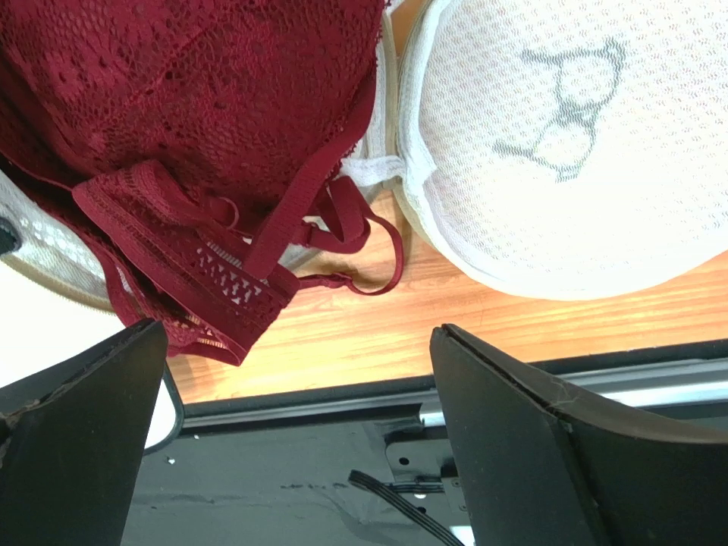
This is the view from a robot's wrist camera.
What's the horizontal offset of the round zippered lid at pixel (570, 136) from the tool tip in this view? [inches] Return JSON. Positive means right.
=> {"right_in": 4.6}
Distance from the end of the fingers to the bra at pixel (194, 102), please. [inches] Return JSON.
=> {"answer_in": 2.9}
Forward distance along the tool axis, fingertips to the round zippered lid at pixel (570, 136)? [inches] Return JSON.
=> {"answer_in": 3.7}
